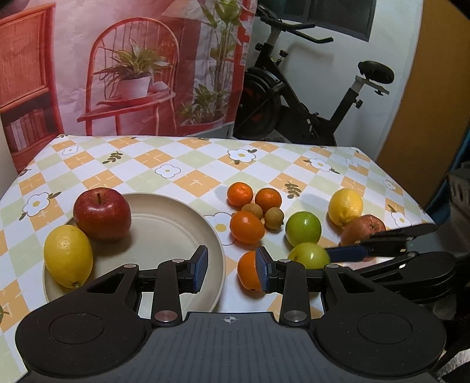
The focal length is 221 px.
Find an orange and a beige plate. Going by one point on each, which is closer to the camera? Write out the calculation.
Orange: at (249, 270), depth ≈ 20.6 cm
Beige plate: at (165, 233), depth ≈ 25.3 cm
Comparison: 20.6 < 25.3
Answer: orange
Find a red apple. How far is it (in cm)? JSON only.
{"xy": [101, 214], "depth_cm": 19.6}
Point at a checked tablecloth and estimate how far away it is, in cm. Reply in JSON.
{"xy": [188, 174], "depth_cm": 36.4}
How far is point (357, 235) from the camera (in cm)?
24.1
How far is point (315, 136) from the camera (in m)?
1.197
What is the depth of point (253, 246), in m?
0.266
